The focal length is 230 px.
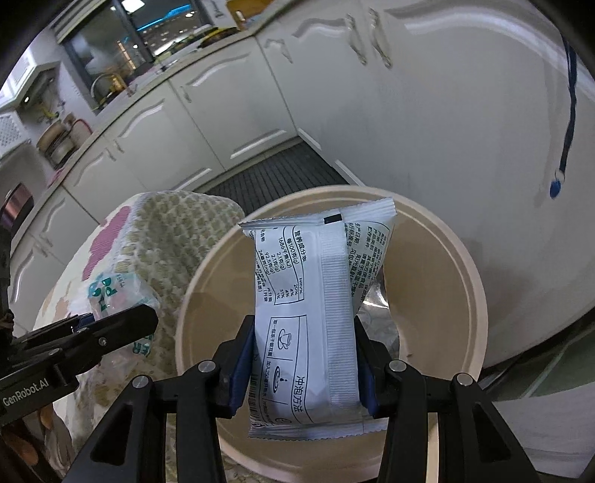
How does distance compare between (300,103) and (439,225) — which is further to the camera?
(300,103)

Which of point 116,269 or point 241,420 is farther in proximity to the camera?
point 116,269

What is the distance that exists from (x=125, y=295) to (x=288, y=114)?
1.28 meters

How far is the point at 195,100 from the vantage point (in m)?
0.93

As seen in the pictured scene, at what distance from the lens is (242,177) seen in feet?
4.11

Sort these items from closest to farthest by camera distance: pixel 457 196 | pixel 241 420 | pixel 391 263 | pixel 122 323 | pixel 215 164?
pixel 122 323
pixel 241 420
pixel 391 263
pixel 457 196
pixel 215 164

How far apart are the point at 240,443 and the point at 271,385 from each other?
0.10m

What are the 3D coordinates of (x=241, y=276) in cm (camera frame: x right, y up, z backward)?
(-6.6, -4.1, -26.3)

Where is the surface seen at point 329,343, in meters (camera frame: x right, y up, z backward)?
(0.012, -0.037, -0.078)

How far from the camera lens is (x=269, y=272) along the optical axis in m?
0.10

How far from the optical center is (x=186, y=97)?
90.6cm

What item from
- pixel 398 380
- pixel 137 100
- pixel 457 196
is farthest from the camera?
pixel 137 100

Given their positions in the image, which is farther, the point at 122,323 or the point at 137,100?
the point at 137,100

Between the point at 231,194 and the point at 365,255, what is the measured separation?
3.853 feet

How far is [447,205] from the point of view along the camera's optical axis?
0.33 meters

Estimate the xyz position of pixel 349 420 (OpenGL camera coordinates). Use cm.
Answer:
(2.0, -6.8, -6.8)

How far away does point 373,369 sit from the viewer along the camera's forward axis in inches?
2.67

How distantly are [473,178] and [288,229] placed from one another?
288mm

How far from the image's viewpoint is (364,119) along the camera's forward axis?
46.2cm

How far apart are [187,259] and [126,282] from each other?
0.838 ft

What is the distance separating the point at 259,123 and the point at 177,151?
1.550 ft

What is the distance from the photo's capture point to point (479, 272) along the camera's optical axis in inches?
11.67

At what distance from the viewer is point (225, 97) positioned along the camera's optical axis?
0.98 m
